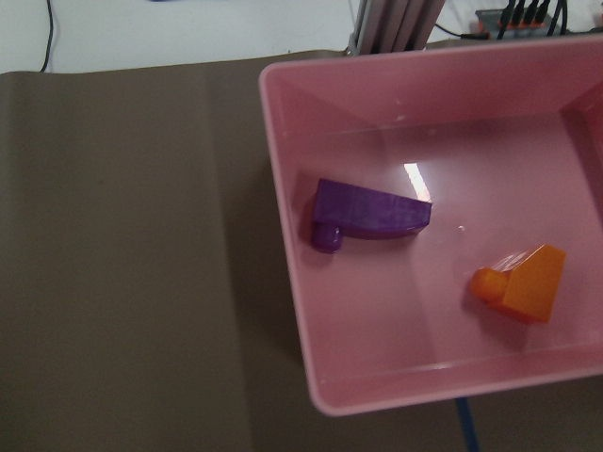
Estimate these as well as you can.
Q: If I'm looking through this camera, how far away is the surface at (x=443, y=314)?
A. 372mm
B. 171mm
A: A.
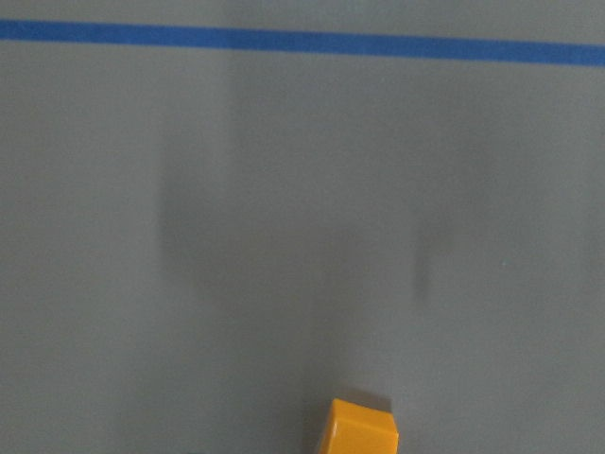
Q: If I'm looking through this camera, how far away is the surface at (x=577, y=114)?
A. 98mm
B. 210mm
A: B.
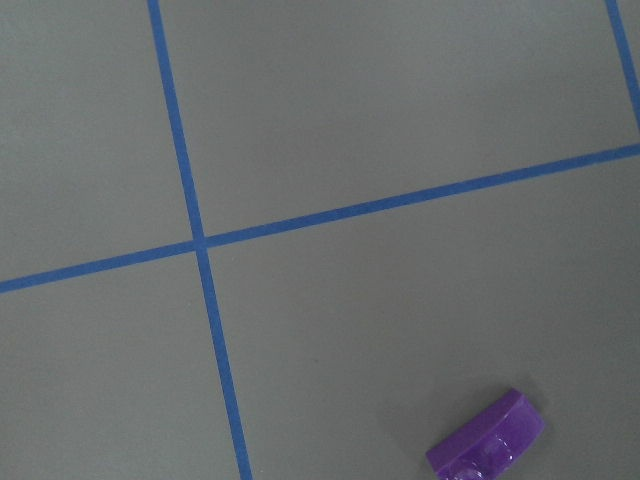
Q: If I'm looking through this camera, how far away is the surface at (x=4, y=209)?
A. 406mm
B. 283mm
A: A.
